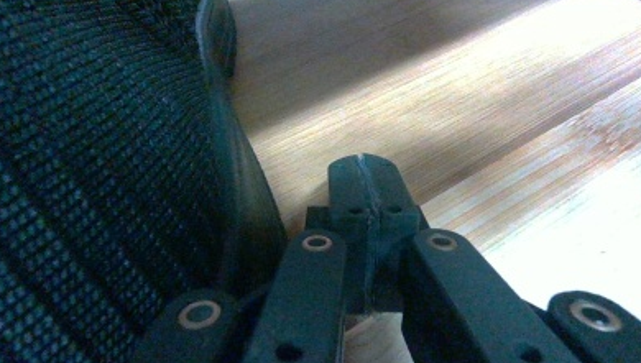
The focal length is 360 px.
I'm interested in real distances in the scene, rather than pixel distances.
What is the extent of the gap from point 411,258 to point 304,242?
0.071ft

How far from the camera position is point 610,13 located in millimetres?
161

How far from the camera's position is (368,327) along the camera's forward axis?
3.80 inches

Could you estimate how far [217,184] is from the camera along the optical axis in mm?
90

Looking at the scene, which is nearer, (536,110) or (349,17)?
(536,110)

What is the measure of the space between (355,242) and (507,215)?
0.205 ft

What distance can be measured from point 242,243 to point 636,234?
0.394 feet

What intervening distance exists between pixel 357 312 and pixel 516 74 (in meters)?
0.122

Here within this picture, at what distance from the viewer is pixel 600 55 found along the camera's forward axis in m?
0.147

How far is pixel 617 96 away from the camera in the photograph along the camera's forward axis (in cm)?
12.8

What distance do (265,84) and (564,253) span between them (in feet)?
0.416

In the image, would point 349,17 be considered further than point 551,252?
Yes

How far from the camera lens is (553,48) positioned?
0.499ft

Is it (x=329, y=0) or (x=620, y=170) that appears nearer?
(x=620, y=170)

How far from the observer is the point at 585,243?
0.359ft

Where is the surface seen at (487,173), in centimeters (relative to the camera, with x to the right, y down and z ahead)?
(5.5, -0.3, 11.6)

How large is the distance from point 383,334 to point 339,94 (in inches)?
3.66

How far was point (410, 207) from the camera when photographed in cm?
7.7

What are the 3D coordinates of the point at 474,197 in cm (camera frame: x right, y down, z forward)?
(4.9, 0.5, 11.3)

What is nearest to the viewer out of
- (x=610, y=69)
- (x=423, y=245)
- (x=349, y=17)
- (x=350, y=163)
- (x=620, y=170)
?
(x=423, y=245)

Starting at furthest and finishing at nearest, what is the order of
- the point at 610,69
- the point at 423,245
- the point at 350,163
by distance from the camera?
the point at 610,69, the point at 350,163, the point at 423,245

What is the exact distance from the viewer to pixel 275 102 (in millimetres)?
148

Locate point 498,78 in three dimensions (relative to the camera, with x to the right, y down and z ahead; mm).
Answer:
(74, -43, 145)
